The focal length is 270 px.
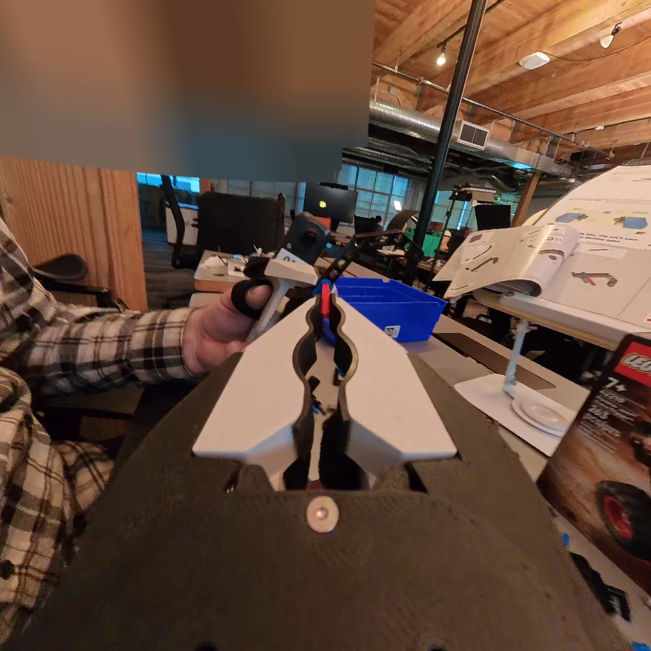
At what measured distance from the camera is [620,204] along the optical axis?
41.8 cm

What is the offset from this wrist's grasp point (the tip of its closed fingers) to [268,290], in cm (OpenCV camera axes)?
(-4.7, -1.4, 6.9)

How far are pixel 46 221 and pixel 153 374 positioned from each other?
463 mm

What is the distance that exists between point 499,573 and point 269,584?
1.41 inches

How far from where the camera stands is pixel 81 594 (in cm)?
4.3

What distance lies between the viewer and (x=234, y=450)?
0.209 feet

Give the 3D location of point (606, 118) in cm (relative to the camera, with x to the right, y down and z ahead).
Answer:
(458.4, -337.8, 445.7)

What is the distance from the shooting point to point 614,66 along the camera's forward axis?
3.468 metres

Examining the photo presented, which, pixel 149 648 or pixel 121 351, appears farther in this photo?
pixel 121 351

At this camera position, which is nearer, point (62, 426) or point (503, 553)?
point (503, 553)

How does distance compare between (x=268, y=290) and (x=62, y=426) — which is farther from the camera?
(x=62, y=426)

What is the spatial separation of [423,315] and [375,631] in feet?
2.024

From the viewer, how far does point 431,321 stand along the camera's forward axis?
0.636 meters

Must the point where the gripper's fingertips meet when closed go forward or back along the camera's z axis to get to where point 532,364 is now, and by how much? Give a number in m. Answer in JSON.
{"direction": "forward", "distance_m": 0.474}

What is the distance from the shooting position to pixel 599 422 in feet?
0.823

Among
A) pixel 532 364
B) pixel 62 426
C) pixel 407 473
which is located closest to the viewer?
pixel 407 473

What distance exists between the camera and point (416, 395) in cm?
7.8

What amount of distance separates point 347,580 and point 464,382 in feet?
1.714

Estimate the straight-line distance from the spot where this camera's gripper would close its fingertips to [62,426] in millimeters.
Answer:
539

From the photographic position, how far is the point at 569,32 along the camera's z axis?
2.887 metres

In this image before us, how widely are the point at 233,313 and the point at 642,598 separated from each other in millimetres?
413

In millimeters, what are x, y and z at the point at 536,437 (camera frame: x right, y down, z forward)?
(293, 156, 380)

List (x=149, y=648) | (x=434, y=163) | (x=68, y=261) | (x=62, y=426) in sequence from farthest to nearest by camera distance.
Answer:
(x=434, y=163) → (x=68, y=261) → (x=62, y=426) → (x=149, y=648)

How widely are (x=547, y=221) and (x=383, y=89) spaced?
5828mm

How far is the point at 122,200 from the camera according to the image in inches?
22.73

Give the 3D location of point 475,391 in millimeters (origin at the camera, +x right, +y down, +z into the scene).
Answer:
(259, 114, 472)

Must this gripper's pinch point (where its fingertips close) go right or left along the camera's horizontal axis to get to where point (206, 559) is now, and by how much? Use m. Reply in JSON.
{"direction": "left", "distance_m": 0.020}
